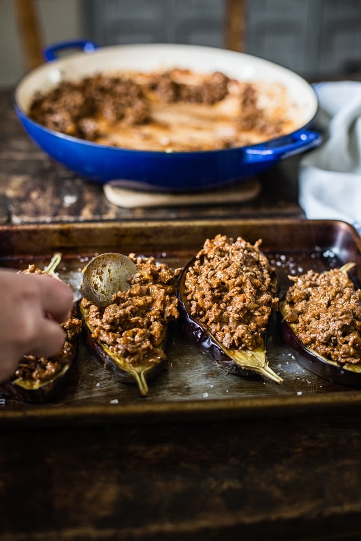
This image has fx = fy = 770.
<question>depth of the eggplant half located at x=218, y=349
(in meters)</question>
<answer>0.637 m, roughly.</answer>
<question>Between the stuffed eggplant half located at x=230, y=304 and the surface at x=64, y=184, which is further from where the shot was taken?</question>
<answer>The surface at x=64, y=184.</answer>
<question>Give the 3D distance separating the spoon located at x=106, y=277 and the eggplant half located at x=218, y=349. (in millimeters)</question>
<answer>121 mm or so.</answer>
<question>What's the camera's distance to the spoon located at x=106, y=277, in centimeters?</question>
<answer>Looks like 68.0 cm.</answer>
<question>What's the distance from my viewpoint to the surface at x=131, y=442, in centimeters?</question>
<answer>I'd say 59.9 cm.</answer>
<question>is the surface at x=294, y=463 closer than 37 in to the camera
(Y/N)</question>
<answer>Y</answer>
